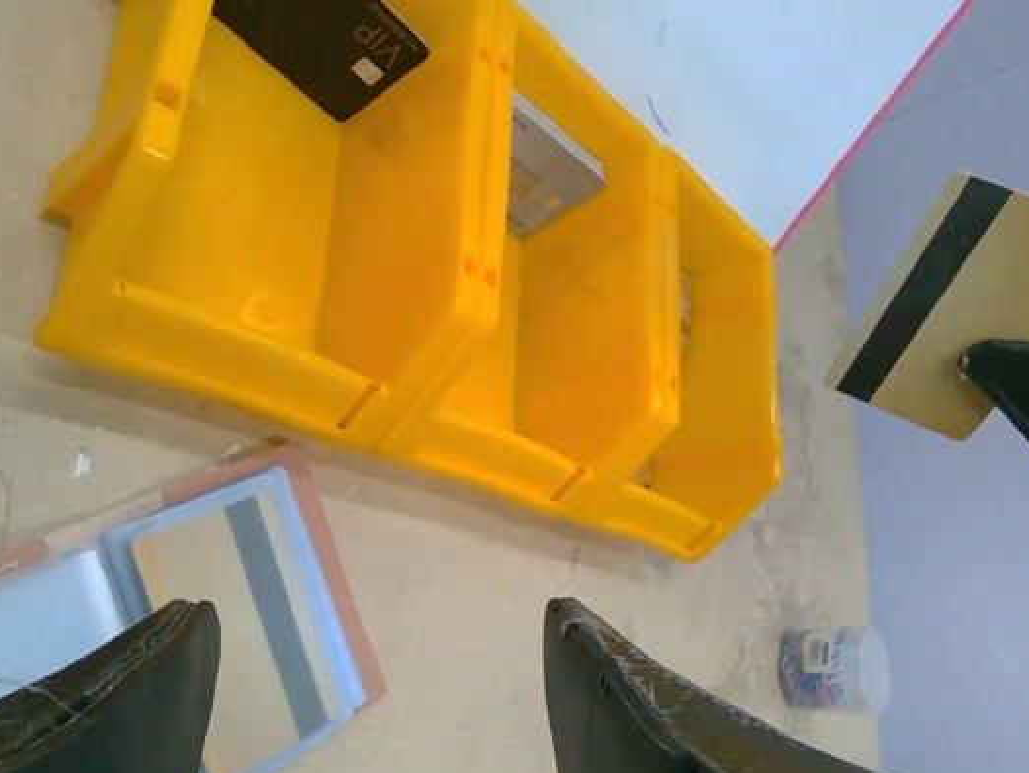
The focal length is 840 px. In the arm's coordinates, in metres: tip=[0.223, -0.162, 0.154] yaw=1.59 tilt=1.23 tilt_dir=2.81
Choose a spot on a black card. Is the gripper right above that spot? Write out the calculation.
Black card: pixel (343, 47)
Going straight down, the gripper lands at: (58, 649)
Error right in the picture ≈ 0.066 m
Error up in the picture ≈ 0.227 m
Picture right, in the arm's axes = (cos(yaw), sin(yaw)) = (cos(1.59), sin(1.59)) = (-0.019, 1.000)
Picture up, in the arm's axes = (-sin(yaw), cos(yaw)) = (-1.000, -0.019)
Move = error right * picture right + error up * picture up = 0.066 * (-0.019, 1.000) + 0.227 * (-1.000, -0.019) = (-0.228, 0.062) m
Target = tip + move = (0.223, -0.162) + (-0.228, 0.062) = (-0.005, -0.100) m
Length of the move = sqrt((-0.228)^2 + 0.062^2) = 0.236 m
Lined up (within 0.02 m)? 0.236 >= 0.02, so no
